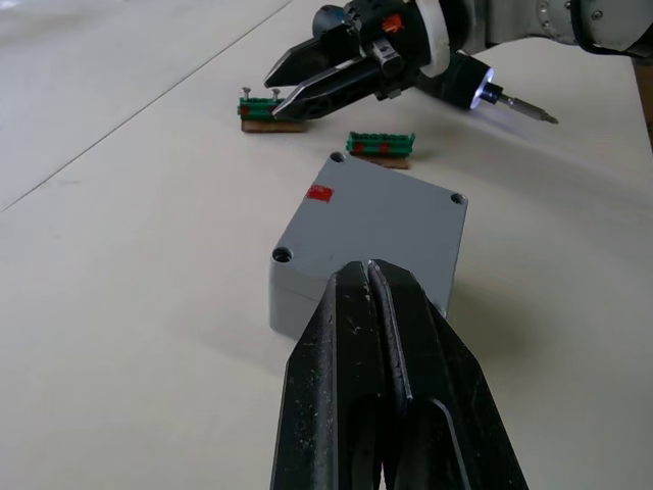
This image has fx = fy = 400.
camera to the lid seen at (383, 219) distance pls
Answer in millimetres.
175 mm
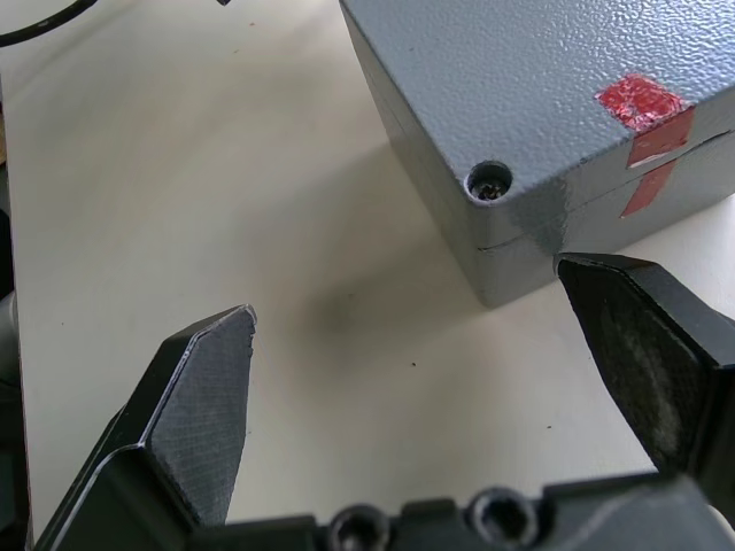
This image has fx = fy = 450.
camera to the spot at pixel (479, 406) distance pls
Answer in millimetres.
105 mm
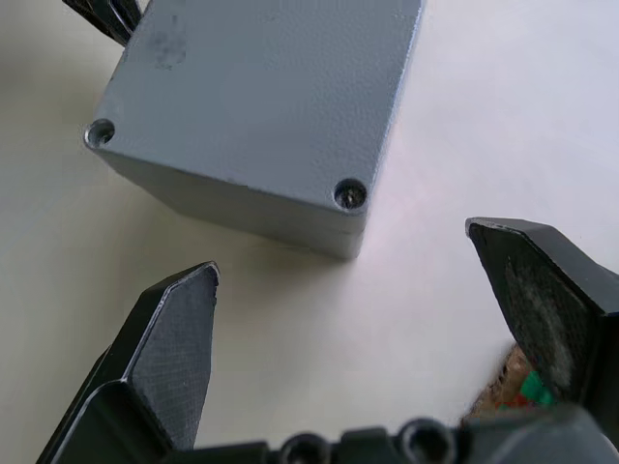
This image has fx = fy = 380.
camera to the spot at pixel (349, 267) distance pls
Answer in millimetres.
125 mm
